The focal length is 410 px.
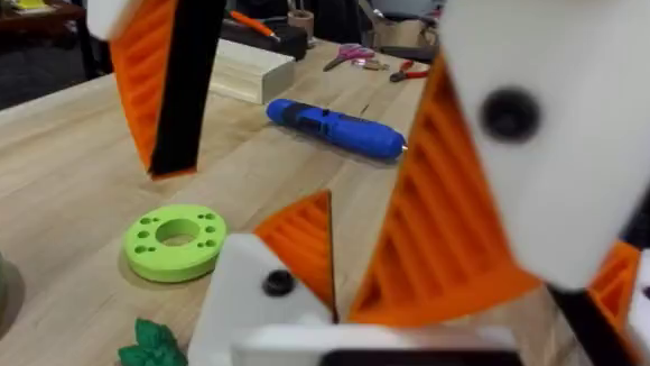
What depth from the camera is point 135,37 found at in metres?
0.17

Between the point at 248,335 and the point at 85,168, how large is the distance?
16.91 inches

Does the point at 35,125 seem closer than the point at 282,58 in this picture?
Yes

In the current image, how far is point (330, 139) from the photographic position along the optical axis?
0.56 metres

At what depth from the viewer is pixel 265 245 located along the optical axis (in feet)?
0.54

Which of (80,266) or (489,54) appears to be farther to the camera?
(80,266)

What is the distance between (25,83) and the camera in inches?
101.31

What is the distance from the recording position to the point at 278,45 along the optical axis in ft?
2.47

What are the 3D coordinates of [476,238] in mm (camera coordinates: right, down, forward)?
(36, 13, 98)

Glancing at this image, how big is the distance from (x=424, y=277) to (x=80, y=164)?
19.01 inches

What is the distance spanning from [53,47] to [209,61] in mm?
3732

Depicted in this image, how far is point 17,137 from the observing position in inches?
20.01

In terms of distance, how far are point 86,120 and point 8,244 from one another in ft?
0.80

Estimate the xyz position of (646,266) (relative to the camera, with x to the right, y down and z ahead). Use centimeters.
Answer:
(13.7, 3.6, 17.3)

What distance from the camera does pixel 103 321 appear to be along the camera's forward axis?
312 mm

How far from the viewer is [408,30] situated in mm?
1554

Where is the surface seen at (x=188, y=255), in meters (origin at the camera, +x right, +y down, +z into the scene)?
(-0.116, 0.062, 0.349)

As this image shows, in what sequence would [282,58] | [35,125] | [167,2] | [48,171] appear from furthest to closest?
[282,58], [35,125], [48,171], [167,2]

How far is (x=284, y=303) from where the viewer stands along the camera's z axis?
157 mm

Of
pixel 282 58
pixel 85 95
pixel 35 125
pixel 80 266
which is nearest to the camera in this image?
pixel 80 266

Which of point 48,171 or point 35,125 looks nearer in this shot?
point 48,171

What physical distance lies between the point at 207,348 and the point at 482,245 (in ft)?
0.25

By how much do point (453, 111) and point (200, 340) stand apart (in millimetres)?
90
